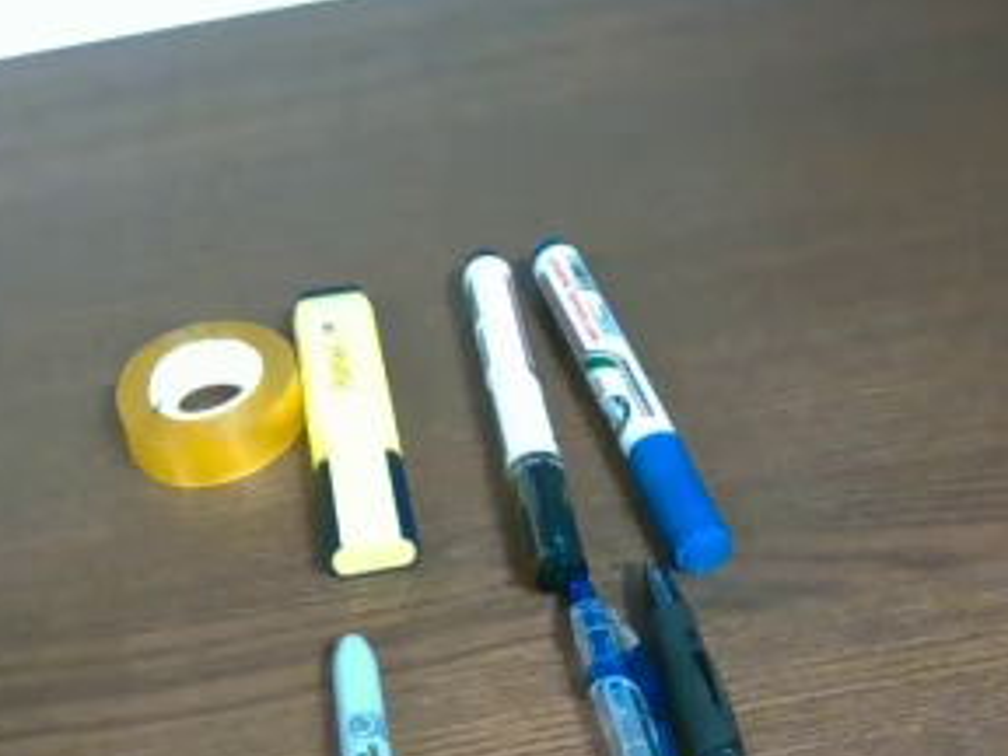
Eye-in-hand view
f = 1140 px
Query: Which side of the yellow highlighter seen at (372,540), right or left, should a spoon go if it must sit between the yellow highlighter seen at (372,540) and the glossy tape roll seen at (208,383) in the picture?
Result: left
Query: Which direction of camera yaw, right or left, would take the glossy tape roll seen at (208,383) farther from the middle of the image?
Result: right
